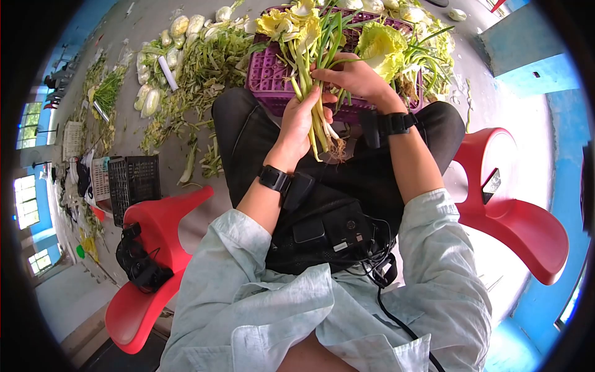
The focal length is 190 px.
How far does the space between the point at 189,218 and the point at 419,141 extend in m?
1.06

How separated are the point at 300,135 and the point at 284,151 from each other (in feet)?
0.13

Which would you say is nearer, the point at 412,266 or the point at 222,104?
the point at 412,266

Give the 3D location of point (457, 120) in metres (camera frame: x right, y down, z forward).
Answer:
(0.333, -0.151, 0.298)

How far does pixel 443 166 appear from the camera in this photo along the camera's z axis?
0.33 m

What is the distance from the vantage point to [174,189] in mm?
1035

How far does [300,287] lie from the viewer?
20.7 cm

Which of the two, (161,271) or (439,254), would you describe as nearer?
(439,254)

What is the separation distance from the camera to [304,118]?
30.7 cm

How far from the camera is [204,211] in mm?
955

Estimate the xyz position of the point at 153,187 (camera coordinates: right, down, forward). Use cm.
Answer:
(-97.9, -1.1, 94.5)

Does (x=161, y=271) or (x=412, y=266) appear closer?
(x=412, y=266)

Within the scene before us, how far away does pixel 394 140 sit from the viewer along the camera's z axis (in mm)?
300

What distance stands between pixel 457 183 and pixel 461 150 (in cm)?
49.2

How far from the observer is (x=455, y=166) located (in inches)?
34.01

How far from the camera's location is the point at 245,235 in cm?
30.9

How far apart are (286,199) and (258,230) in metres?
0.07

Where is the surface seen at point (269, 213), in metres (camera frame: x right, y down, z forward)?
(-0.064, 0.044, 0.342)

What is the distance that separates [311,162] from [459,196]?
1109 millimetres

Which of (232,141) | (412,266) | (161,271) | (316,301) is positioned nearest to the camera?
(316,301)

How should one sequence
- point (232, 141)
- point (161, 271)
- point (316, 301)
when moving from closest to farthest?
point (316, 301) < point (232, 141) < point (161, 271)

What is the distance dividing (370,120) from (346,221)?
0.18 metres

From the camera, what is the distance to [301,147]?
0.34m
